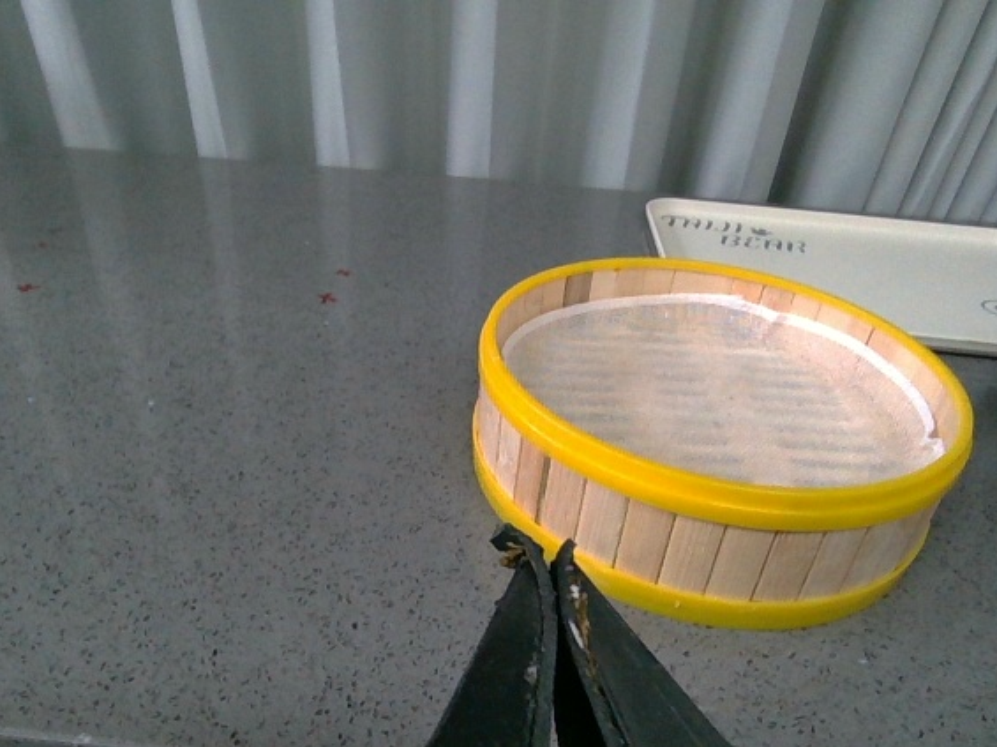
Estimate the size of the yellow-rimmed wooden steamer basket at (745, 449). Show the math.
Real size ≈ 18.2 cm
Edges: (480, 377), (936, 507)
Size in the image = √((936 − 480)² + (507 − 377)²) = 474 px
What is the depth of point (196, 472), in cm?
33.2
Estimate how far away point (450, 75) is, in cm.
70.5
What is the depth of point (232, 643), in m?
0.254
